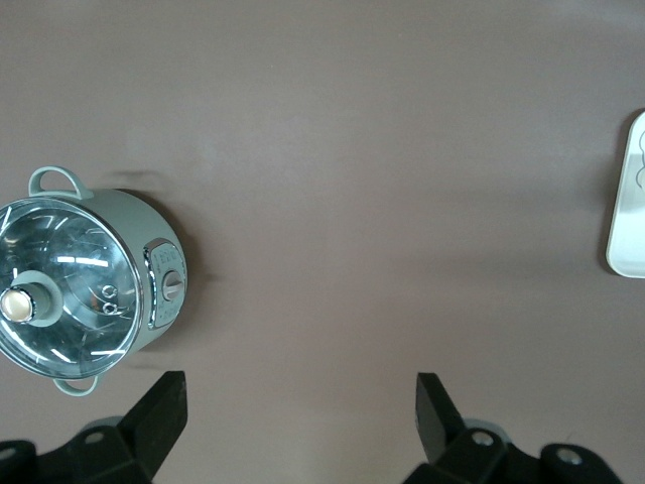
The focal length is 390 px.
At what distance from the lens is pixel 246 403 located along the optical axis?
641 millimetres

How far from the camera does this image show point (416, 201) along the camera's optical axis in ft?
1.80

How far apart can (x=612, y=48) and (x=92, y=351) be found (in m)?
0.79

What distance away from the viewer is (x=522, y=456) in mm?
106

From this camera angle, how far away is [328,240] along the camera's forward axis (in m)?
0.57

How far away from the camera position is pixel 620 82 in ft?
1.60

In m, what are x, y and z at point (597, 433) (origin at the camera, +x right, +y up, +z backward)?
(0.403, -0.277, -0.575)

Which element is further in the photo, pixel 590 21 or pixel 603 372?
pixel 603 372

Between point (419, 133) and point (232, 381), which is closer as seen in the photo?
point (419, 133)

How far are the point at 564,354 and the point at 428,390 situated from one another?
21.22 inches

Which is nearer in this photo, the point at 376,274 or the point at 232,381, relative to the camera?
the point at 376,274

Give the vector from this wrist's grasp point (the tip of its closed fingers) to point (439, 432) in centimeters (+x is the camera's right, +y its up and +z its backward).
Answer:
(4.5, 0.7, 4.8)

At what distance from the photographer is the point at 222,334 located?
624 millimetres

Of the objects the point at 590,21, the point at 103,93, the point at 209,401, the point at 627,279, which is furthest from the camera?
the point at 209,401

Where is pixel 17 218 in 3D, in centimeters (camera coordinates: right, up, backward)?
(-38.3, 3.5, -48.1)

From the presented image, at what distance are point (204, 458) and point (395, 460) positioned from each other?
32.8cm

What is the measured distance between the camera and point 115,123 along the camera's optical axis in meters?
0.58

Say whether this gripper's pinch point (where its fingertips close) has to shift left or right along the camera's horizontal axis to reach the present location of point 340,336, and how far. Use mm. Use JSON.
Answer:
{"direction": "right", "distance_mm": 32}

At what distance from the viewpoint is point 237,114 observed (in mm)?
557

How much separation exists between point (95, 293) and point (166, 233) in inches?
5.43

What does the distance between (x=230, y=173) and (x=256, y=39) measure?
18.8cm

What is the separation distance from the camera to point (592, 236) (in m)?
0.53

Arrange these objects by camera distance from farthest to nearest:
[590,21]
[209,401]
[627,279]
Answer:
[209,401]
[627,279]
[590,21]

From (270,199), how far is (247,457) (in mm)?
440

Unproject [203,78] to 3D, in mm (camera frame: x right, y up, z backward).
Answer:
(-175, 240, -554)

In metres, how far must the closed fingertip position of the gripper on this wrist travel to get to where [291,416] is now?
0.52

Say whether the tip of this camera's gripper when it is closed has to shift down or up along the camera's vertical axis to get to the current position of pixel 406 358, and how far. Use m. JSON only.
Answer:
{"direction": "down", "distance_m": 0.108}
